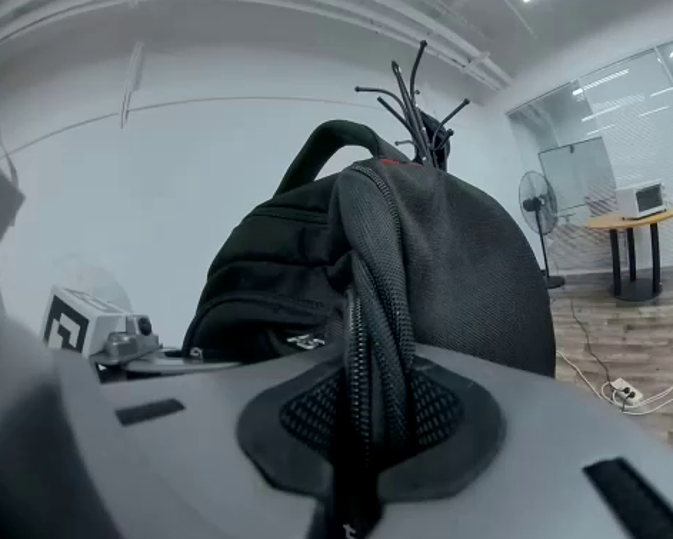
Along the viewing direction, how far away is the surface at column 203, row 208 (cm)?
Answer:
Looks like 104 cm.
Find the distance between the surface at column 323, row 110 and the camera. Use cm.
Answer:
Maybe 126 cm.
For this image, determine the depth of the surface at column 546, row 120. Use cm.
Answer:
It's 156 cm away.
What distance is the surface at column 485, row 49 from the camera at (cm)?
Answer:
Around 134 cm.
